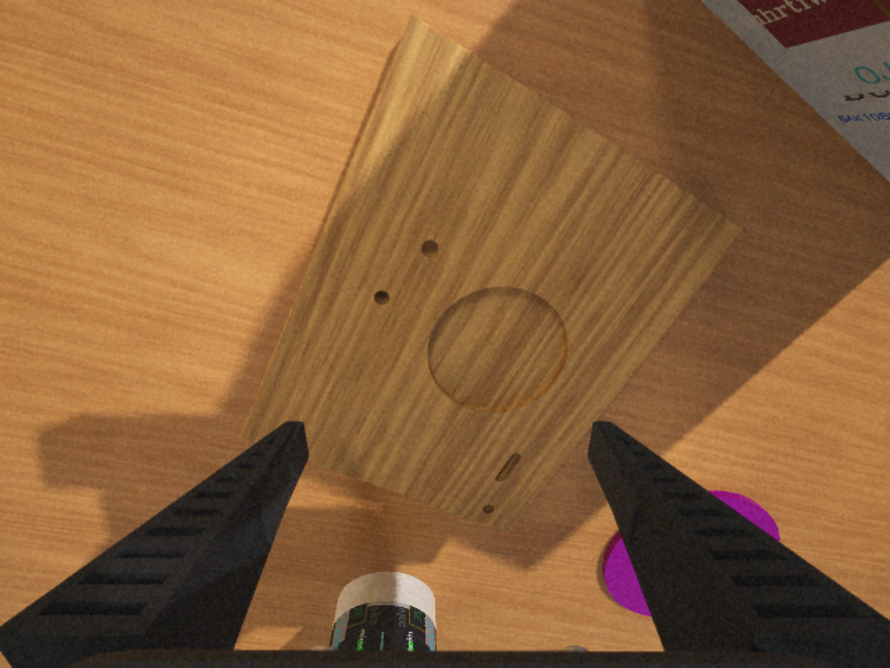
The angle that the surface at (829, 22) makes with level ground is 90 deg.
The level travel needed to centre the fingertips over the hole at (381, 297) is 4.3 cm.
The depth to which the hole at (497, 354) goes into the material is 0.4 cm.
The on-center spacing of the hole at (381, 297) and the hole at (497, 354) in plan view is 4.6 cm.
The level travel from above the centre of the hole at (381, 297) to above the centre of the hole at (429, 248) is 2.3 cm.
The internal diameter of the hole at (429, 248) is 0.6 cm.
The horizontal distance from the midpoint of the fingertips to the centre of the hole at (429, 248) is 5.4 cm.
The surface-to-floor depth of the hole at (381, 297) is 0.8 cm.
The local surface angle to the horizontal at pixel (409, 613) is 89 deg.
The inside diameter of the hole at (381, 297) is 0.5 cm.
